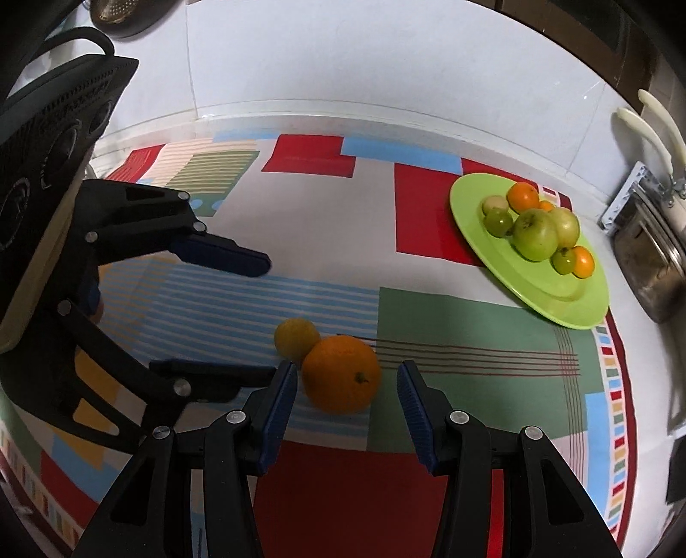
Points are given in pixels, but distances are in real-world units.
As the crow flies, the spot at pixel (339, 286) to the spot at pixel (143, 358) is 15 cm.
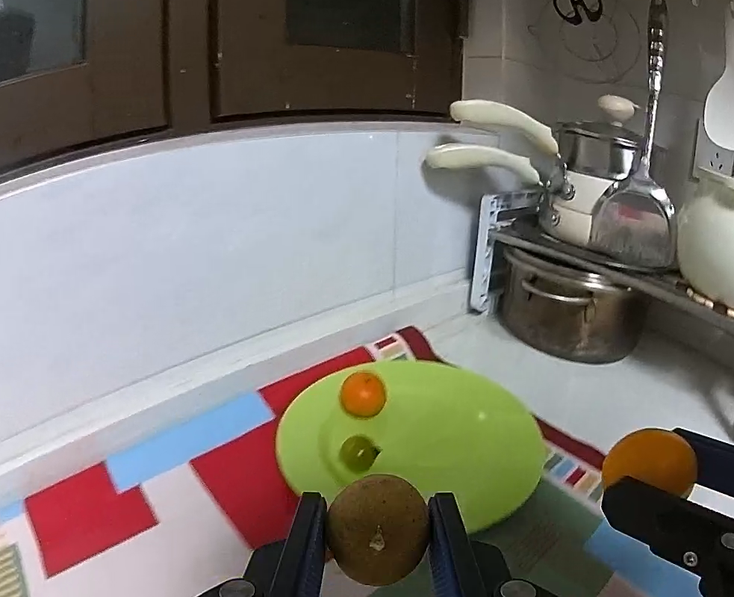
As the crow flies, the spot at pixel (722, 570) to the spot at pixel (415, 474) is 28 cm.
